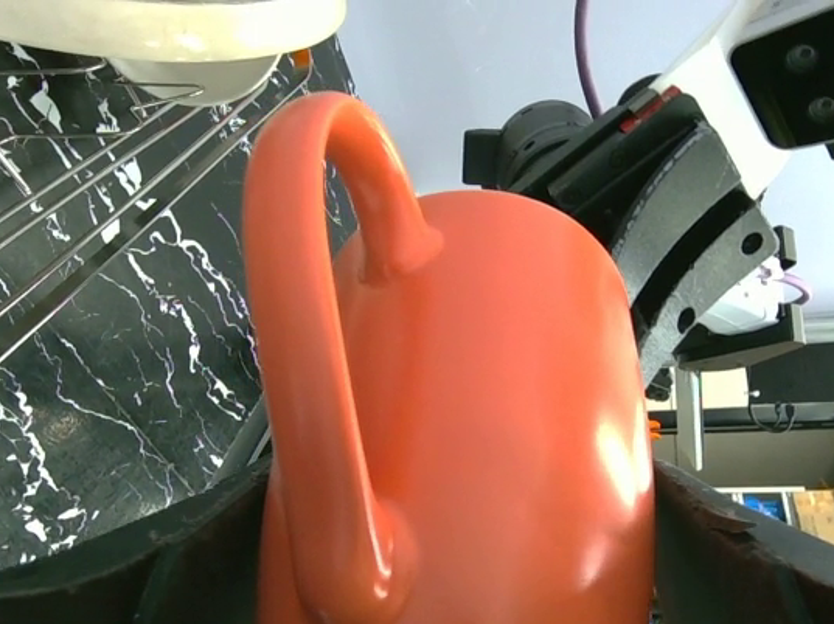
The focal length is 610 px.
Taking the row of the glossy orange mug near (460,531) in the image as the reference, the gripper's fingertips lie above it.
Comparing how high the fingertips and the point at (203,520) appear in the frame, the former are higher.
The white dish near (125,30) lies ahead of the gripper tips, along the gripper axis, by 127 mm.
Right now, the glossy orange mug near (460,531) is 62 mm from the gripper tips.
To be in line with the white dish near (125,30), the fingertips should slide 112 mm left.
